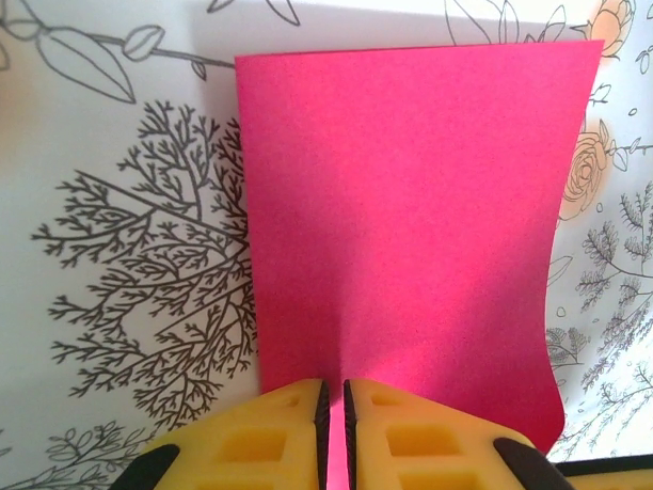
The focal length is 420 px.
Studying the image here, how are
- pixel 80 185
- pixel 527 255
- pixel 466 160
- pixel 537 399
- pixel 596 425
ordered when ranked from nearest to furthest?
pixel 80 185
pixel 466 160
pixel 527 255
pixel 537 399
pixel 596 425

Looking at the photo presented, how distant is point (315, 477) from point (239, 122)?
58mm

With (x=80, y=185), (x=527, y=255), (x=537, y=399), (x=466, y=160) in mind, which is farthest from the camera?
(x=537, y=399)

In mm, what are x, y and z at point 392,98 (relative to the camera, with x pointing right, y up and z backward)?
(12, 27, -78)

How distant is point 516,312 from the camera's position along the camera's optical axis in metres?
0.125

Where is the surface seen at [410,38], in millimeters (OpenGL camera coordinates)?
(16, 38, -77)

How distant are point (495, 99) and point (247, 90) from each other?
57 mm

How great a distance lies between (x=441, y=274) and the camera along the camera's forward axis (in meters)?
0.102

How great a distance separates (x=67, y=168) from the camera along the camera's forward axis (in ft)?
0.183

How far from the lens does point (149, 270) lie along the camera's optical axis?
0.066 metres

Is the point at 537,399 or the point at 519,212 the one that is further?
the point at 537,399

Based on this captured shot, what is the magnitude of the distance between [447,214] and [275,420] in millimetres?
58

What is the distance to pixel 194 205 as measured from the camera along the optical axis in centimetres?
6.6

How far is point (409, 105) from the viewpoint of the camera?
0.263 feet

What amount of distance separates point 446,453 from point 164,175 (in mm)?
64

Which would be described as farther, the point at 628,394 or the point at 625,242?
the point at 628,394

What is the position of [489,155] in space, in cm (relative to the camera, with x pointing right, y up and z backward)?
(3.8, 2.1, -9.6)

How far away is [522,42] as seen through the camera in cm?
9.2

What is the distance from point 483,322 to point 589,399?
0.106 m

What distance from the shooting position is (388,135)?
80 millimetres

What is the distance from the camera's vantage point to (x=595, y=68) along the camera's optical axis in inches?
4.13

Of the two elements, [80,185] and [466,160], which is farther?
[466,160]
